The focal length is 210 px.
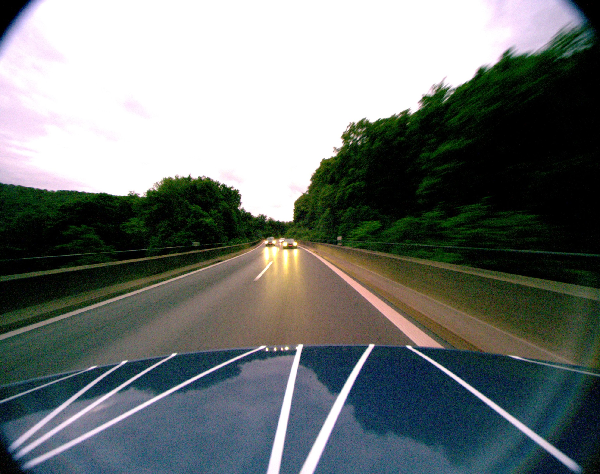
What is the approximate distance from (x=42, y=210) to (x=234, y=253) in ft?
327

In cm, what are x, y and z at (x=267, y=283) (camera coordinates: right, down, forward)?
(-126, 164, 781)

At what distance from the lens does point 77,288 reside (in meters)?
5.86

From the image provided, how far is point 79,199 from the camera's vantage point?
226 ft

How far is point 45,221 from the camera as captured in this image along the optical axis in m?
76.9

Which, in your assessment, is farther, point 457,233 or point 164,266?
point 457,233

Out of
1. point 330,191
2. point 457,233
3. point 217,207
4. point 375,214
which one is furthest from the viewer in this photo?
point 217,207

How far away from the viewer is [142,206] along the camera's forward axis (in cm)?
5775

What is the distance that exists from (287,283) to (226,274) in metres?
3.99

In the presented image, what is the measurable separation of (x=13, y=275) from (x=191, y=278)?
10389cm

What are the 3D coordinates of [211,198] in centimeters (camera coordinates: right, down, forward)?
(-2665, -1229, 6298)

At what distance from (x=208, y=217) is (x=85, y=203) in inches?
1940

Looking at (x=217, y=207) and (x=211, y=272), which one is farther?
(x=217, y=207)

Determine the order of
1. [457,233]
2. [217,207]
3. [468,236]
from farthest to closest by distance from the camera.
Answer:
[217,207], [457,233], [468,236]

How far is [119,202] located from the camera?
260 feet

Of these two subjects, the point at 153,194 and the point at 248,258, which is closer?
the point at 248,258

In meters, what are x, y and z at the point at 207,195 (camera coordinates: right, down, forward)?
(-26.39, -12.40, 59.16)

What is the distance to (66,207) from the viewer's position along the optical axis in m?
68.3

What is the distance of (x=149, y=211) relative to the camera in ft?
183

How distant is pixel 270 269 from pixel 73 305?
7.41 m

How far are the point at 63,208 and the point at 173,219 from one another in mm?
49948

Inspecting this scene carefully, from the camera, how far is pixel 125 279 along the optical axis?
7.52 metres

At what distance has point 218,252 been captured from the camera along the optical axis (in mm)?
16885
